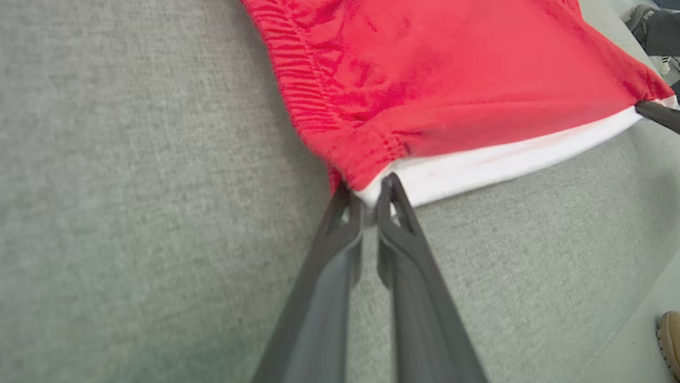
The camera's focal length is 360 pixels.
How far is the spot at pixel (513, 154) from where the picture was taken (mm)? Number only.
185
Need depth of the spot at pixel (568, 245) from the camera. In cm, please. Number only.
19.1
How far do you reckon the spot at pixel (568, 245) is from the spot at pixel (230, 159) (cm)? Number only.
18.2
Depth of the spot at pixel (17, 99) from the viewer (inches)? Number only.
3.7
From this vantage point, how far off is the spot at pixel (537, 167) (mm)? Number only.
190
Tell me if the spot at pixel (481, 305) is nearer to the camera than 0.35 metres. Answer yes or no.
yes
